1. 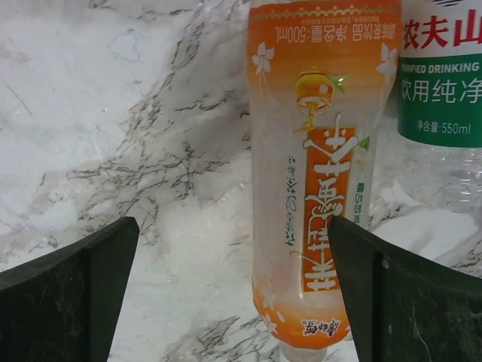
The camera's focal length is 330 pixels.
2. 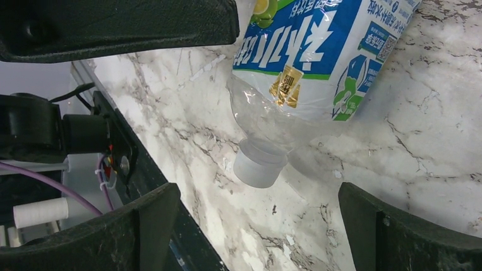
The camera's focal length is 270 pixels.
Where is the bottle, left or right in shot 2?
right
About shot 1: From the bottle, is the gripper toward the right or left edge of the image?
left
